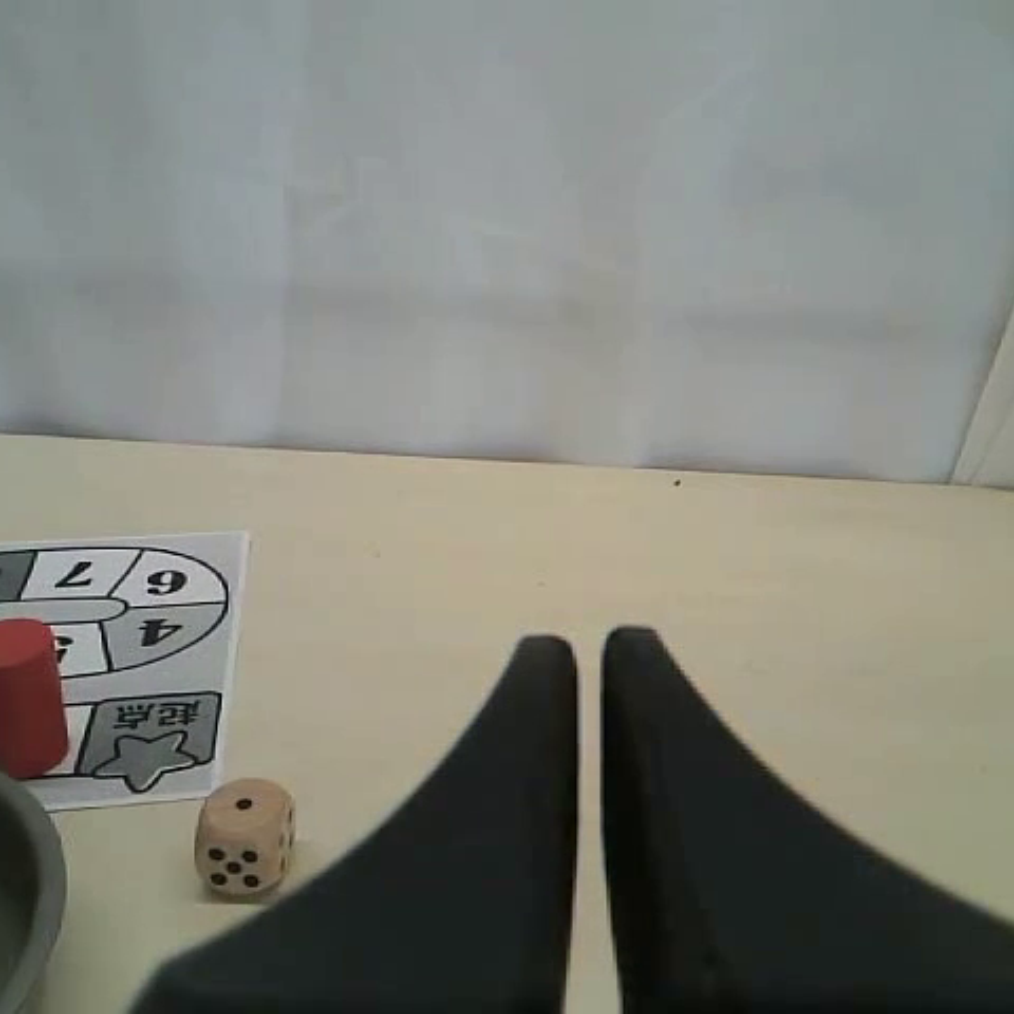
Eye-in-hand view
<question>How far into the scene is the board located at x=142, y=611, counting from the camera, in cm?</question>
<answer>approximately 53.0 cm</answer>
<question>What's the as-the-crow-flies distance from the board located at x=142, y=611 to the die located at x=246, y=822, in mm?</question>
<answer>approximately 199 mm</answer>
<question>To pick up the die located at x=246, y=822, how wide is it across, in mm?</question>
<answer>approximately 33 mm</answer>
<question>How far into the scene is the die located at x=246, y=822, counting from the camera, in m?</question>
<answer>approximately 0.366 m</answer>
